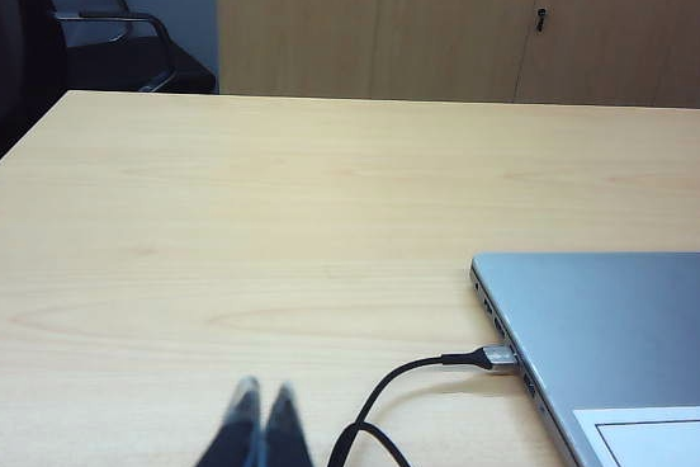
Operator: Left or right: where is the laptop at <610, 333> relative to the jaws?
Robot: right
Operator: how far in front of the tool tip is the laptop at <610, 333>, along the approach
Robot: about 18 centimeters
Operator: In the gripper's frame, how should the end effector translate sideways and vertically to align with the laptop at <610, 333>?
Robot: 17 centimeters right / 15 centimeters down
